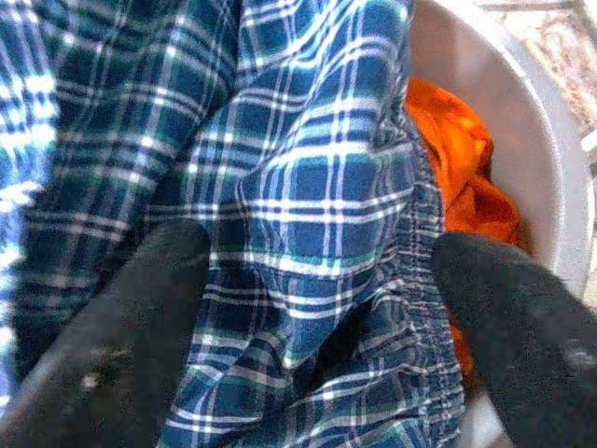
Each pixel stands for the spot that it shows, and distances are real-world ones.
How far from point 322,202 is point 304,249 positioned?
1.3cm

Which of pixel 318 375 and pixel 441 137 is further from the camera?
pixel 441 137

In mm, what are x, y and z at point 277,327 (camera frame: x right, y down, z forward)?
(-7, 29, 106)

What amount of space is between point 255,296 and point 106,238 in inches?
1.68

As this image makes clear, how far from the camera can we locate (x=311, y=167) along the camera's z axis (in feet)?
0.299

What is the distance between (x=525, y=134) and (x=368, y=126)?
0.514ft

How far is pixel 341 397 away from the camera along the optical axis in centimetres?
10.3

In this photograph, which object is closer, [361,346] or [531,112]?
[361,346]

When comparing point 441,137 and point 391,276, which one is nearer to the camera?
point 391,276

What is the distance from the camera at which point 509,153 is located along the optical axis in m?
0.216

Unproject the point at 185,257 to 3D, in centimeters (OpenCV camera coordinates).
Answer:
(-2.6, 0.8, 8.3)

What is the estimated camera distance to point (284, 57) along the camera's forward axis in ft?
0.393

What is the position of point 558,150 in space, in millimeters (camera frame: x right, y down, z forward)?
(124, -35, 181)

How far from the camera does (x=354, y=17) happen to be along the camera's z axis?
0.319ft

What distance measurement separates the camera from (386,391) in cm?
11.0

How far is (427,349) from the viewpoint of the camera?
0.131 metres

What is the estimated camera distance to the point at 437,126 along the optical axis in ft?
0.683

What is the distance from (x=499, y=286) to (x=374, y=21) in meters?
0.070

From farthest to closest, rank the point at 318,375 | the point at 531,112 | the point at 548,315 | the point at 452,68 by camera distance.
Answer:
the point at 452,68 > the point at 531,112 > the point at 318,375 > the point at 548,315

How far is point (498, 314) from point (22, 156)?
10.9cm

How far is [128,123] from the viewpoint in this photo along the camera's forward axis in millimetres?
104

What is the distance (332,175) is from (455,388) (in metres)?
0.096

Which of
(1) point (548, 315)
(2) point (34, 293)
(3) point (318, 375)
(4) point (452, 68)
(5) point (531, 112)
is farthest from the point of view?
(4) point (452, 68)
